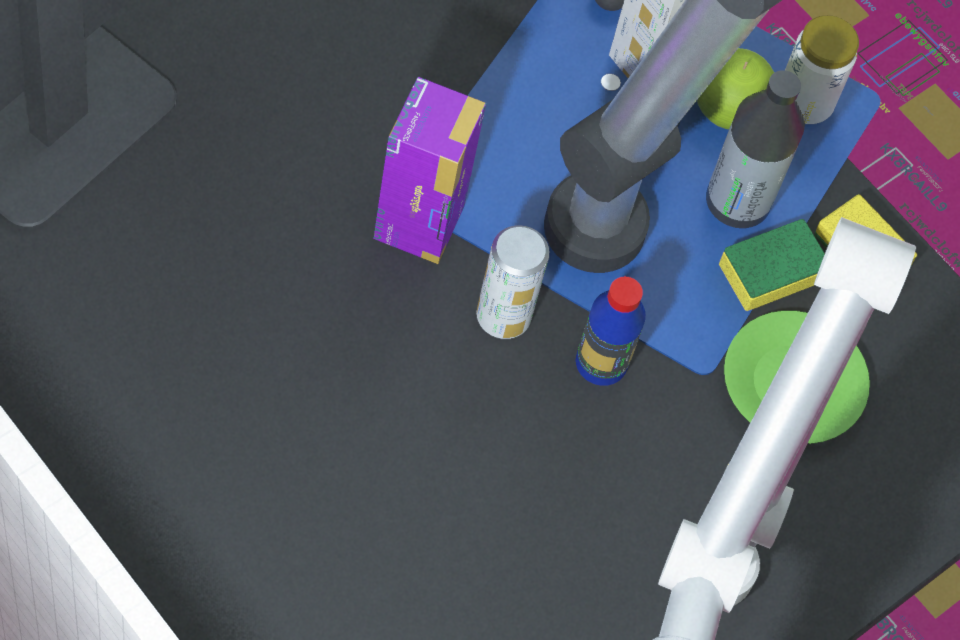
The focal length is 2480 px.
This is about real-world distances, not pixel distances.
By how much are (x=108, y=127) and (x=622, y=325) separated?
0.550m

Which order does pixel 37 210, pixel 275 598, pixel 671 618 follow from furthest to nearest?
1. pixel 37 210
2. pixel 275 598
3. pixel 671 618

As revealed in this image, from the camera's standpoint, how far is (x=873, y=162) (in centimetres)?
350.7

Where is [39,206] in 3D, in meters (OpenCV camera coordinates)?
(-0.420, -0.108, 2.364)

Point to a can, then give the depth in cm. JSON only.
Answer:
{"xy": [512, 281], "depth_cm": 226.0}

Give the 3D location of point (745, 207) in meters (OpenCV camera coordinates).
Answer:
(0.258, -0.110, 2.412)

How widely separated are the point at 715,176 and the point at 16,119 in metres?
0.682

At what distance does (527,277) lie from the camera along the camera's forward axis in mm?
2253

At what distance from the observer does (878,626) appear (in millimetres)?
3179

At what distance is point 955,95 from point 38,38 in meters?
1.729

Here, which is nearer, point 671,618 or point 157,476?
point 671,618

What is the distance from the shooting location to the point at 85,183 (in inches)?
93.77

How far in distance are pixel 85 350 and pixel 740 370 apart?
619mm

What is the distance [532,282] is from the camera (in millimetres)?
2267

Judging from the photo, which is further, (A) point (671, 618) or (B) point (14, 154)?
(B) point (14, 154)

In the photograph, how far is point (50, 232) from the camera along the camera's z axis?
7.754 feet

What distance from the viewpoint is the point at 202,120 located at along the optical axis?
2.440m

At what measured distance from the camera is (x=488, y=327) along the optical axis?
2.351 meters

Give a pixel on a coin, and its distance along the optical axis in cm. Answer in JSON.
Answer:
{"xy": [610, 82], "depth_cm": 250.8}
